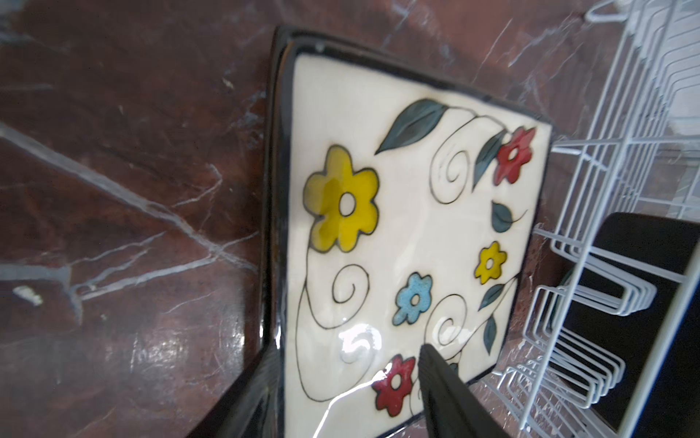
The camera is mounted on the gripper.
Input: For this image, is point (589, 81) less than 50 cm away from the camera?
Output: Yes.
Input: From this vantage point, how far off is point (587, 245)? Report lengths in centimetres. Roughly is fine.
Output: ~19 cm.
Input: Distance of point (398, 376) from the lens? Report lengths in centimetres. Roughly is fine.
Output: ~18 cm.
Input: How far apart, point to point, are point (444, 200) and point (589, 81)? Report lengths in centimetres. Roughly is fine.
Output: ~25 cm.
